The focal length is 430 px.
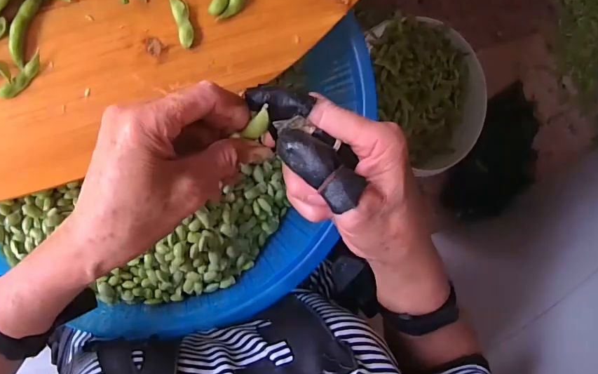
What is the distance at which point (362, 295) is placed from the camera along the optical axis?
36.3 cm

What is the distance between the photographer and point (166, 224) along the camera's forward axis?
0.737 feet

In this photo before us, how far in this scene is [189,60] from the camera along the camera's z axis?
0.304 m

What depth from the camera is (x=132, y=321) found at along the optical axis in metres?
0.370

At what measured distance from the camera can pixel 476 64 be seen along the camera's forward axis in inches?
34.00

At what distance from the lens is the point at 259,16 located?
31.3 centimetres

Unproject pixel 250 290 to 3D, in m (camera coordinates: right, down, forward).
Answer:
(-0.041, 0.096, 0.390)

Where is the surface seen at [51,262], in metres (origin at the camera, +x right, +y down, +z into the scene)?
(-0.139, 0.049, 0.218)

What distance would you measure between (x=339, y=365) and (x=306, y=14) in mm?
261

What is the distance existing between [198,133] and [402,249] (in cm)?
14.8

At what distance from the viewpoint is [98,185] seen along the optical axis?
21.3 cm

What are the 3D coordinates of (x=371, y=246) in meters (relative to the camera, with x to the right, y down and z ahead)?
(0.044, 0.036, 0.255)

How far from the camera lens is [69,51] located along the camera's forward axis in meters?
0.278

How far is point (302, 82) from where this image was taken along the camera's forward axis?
0.463 metres
